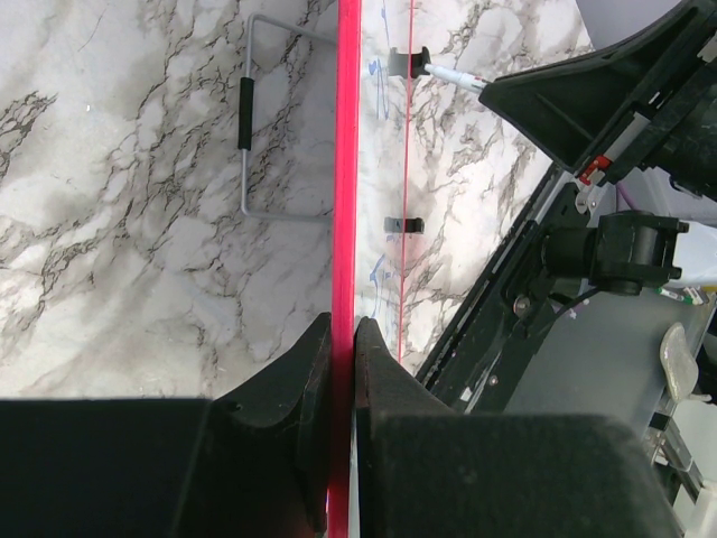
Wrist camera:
[request] Which is farther out, the point at column 545, row 58 or the point at column 25, row 309?
[reply] point at column 545, row 58
[request] Guess how far the point at column 280, row 119 is from the lens. Give it in cm. No need to be exact. Digits only.
[reply] 35
[request] How much distance separates the camera from the point at column 695, row 448 (cm)? No need to be exact. Digits only.
[reply] 86
[request] Does the camera see the point at column 179, row 234 from a shorter distance than the point at column 474, row 341? Answer yes or no.
[reply] yes
[request] How far is the point at column 280, row 119 located from the point at column 179, row 234 (cm)? No need to be exact. Digits only.
[reply] 12
